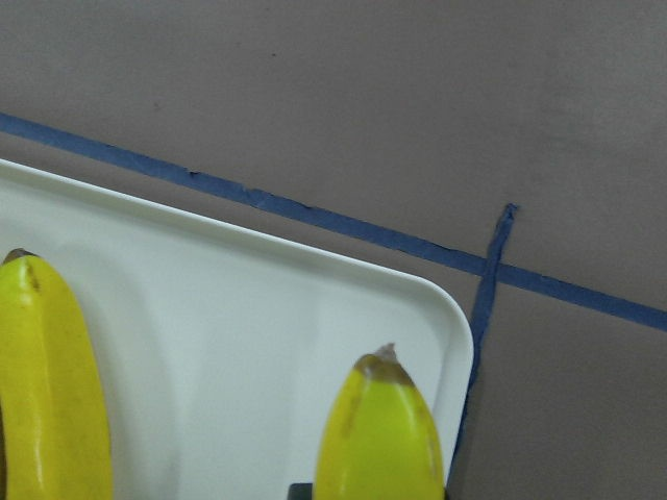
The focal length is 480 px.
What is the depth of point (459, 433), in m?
0.237
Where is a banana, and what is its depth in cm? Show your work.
Position in the image: (380, 453)
Endpoints: (327, 421), (433, 421)
Size in pixels = 433 - 327 = 106 px
True size: about 3.1 cm
Depth = focal length * true size / size in pixels = 480 * 3.1 / 106 = 14.0 cm
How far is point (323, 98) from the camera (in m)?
0.265
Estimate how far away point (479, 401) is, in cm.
24.0
